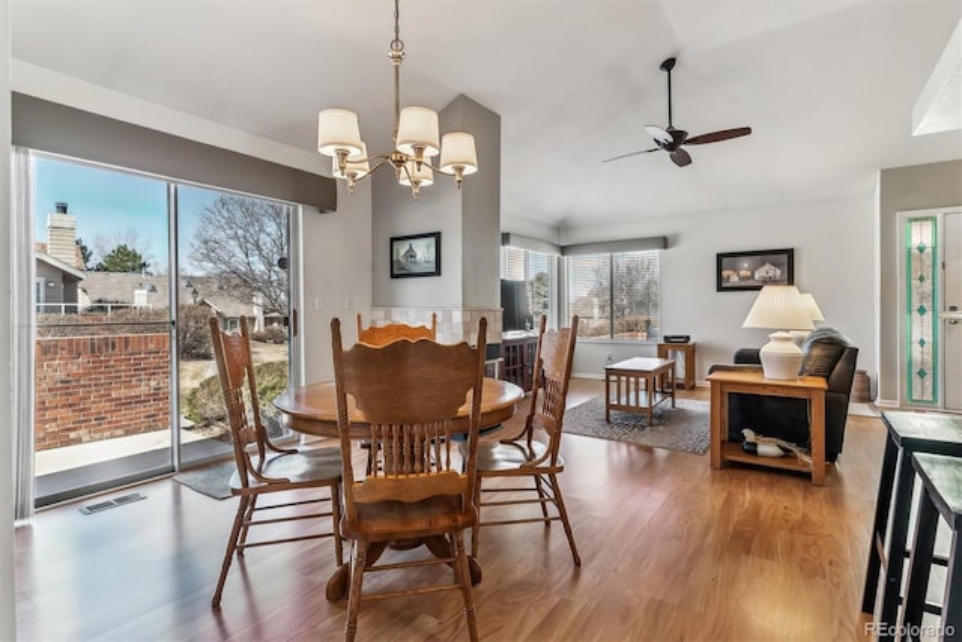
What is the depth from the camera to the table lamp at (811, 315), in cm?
305.6
